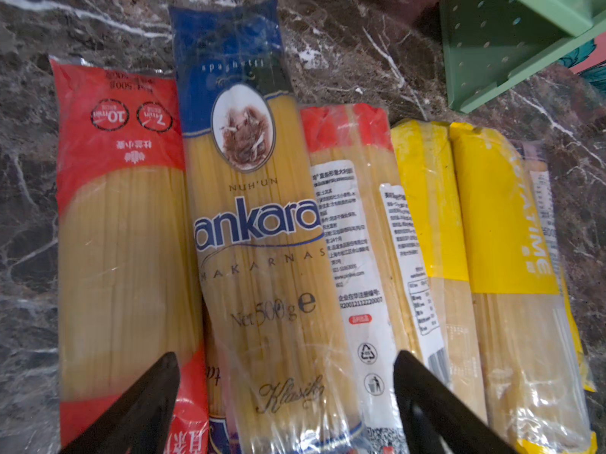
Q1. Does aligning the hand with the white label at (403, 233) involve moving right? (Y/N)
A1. Y.

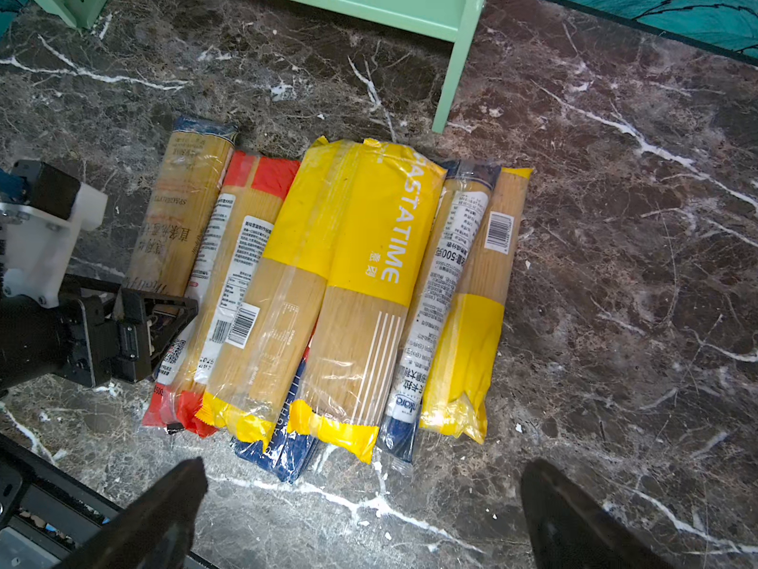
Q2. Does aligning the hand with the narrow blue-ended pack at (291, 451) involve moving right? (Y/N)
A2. N.

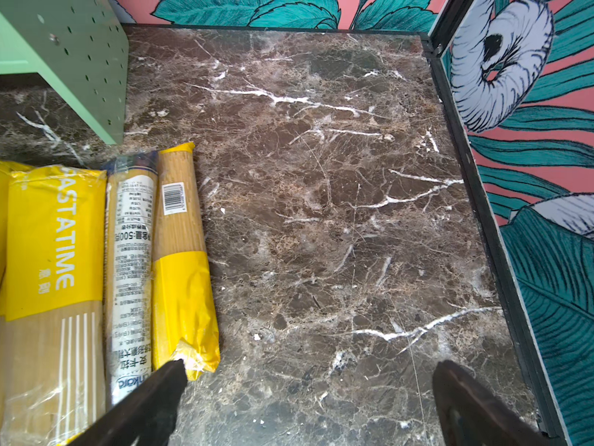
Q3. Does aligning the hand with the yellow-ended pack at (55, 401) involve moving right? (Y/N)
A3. N.

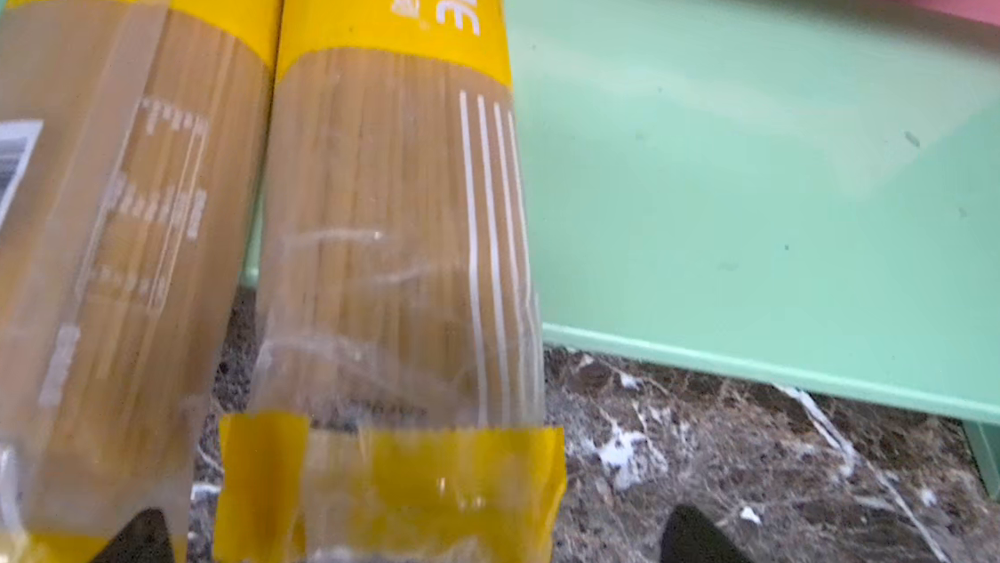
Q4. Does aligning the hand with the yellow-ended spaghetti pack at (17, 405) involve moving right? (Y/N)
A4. N.

